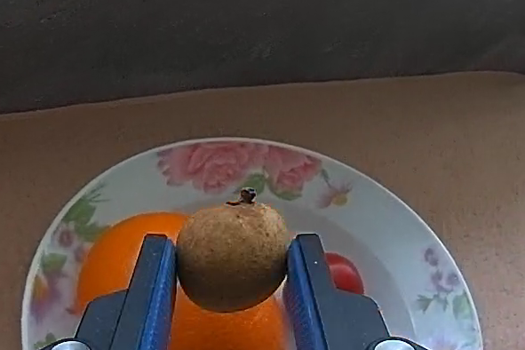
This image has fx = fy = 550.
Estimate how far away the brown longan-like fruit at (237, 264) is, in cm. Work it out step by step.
Real size ≈ 2.5 cm
Edge pixels: (211, 206), (256, 305)
Apparent size = √((256 − 211)² + (305 − 206)²) = 109 px
Distance from the camera = focal length × real size ÷ apparent size = 550 × 2.5 ÷ 109 = 12.6 cm
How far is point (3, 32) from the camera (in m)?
0.21
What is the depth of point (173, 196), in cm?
23.6
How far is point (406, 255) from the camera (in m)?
0.23
